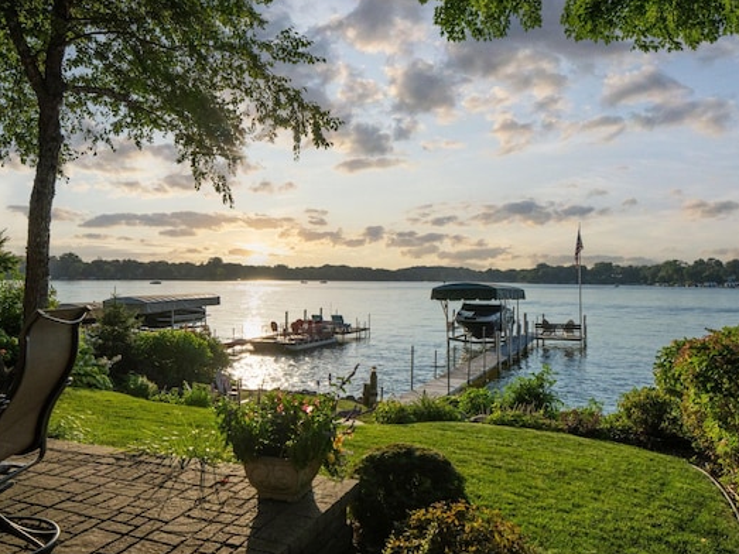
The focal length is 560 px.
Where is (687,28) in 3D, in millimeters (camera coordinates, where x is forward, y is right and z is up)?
(7017, 4005, 3122)

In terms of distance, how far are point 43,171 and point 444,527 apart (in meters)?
8.75

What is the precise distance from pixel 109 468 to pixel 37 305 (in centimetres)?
574

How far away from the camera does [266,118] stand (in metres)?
10.9

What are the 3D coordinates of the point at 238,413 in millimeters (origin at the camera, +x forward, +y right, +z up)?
(4242, -987, -1026)

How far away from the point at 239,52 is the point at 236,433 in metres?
8.24

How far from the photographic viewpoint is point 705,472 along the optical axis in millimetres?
7182

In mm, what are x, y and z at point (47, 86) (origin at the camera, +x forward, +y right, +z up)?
(9198, -5243, 3094)

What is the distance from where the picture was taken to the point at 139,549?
333 cm

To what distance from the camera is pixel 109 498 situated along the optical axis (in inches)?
162

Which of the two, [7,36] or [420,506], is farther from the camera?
[7,36]

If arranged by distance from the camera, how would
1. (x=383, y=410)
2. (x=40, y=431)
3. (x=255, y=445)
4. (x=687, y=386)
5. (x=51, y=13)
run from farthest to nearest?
(x=383, y=410)
(x=51, y=13)
(x=687, y=386)
(x=255, y=445)
(x=40, y=431)

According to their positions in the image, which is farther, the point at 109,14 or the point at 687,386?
the point at 109,14

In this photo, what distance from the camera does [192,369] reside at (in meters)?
19.5

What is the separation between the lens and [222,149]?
35.1 ft

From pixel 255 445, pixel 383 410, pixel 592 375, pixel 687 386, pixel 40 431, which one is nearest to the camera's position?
pixel 40 431

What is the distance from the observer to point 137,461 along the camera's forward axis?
16.4 ft

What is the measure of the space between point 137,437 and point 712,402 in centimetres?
644

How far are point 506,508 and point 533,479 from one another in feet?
3.72

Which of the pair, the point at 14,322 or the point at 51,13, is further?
the point at 14,322

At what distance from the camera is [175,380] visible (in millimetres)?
19137

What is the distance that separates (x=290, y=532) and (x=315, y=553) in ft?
1.07

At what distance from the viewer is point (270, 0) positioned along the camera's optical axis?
10910 millimetres
